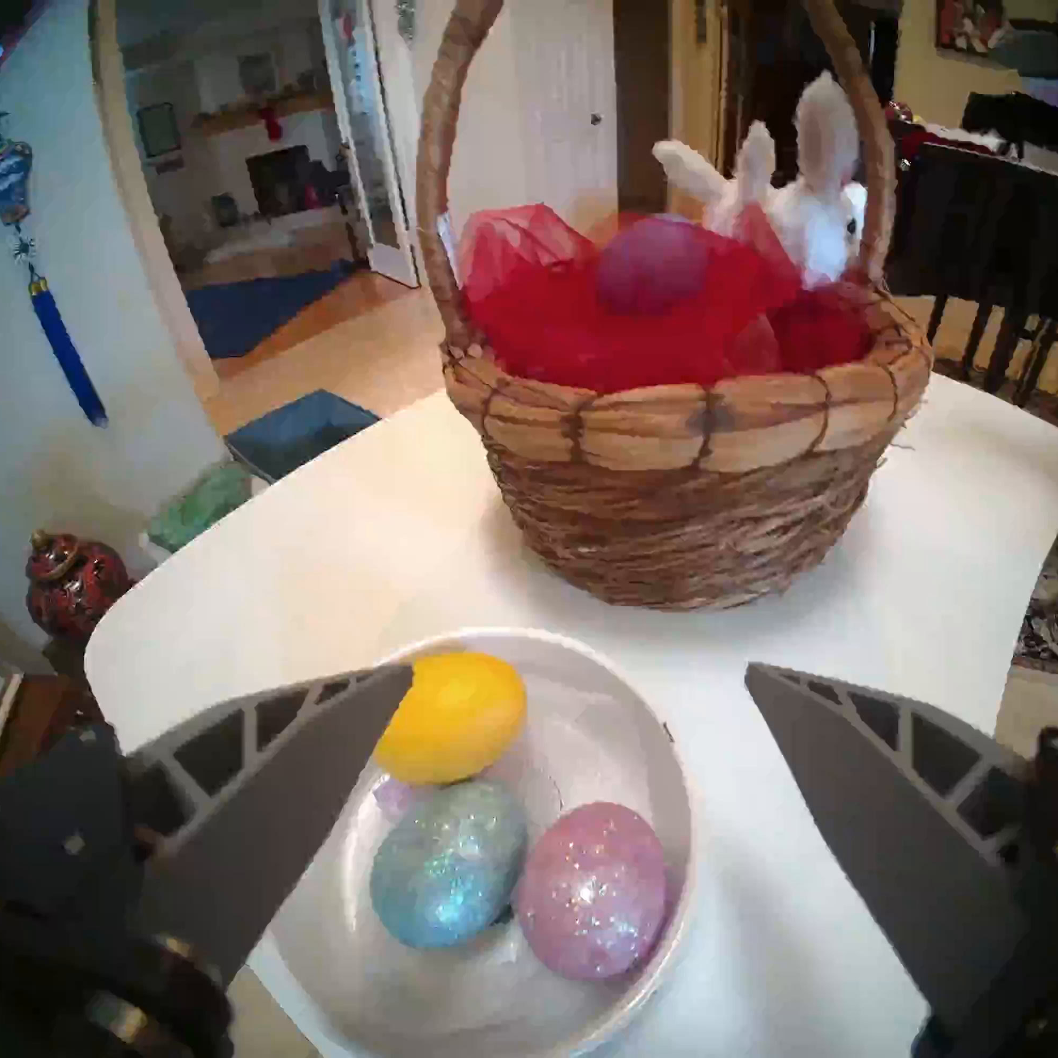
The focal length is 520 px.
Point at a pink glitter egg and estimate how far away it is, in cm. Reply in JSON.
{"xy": [588, 890], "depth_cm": 12.4}
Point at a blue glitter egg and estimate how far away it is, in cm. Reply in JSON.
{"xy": [447, 865], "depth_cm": 13.4}
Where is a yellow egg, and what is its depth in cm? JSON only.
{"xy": [451, 716], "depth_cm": 15.2}
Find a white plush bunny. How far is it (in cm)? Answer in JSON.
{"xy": [807, 213], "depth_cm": 25.1}
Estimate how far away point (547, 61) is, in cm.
240.6
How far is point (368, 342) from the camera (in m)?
2.641
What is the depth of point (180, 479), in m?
1.192
